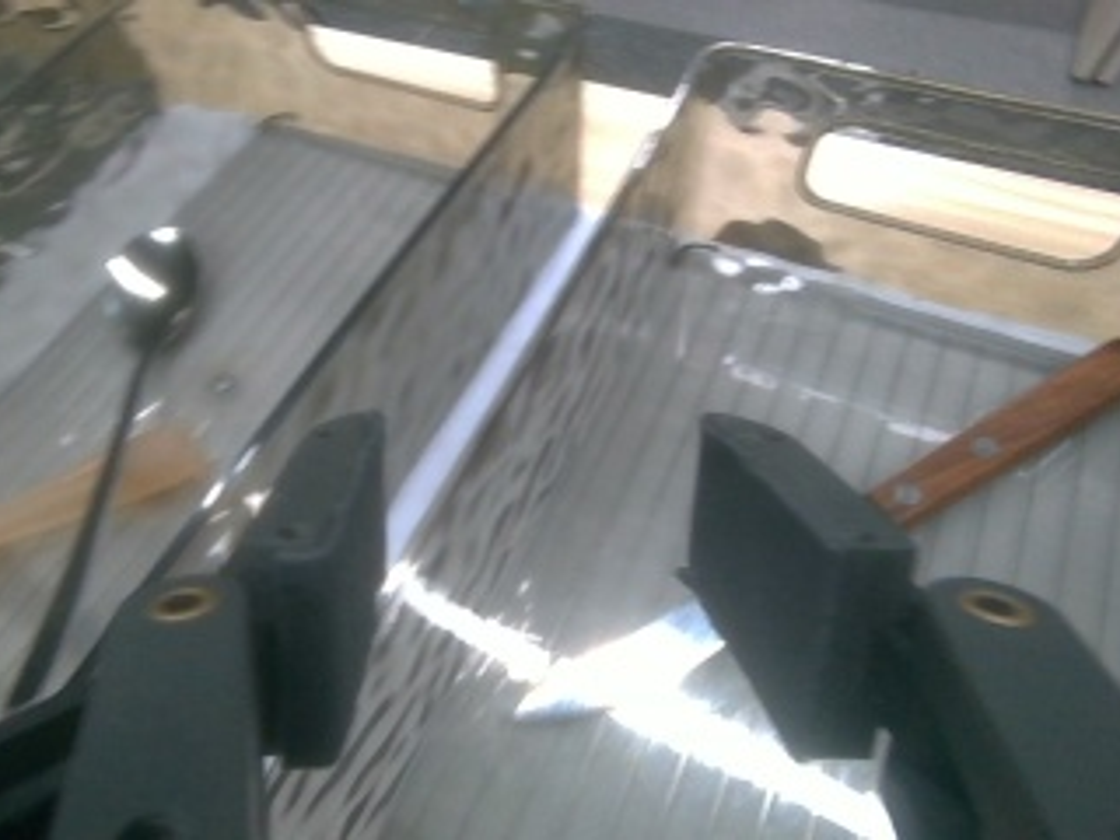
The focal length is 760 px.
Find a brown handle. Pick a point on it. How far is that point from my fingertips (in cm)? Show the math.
Where the fingertips would meet: pixel (532, 466), depth: about 11.2 cm
Brown handle: pixel (1114, 372), depth: about 21.4 cm
Ahead = object depth - fingertip depth = 21.4 - 11.2 = 10.2 cm
Right of the fingertips: about 17.3 cm
Down from the fingertips: about -2.0 cm
Straight-line distance = sqrt(ahead^2 + right^2 + down^2) = sqrt(10.2^2 + 17.3^2 + (-2.0)^2) = 20.2 cm
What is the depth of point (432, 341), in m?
0.212
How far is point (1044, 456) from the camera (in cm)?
21.4
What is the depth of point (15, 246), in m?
0.253
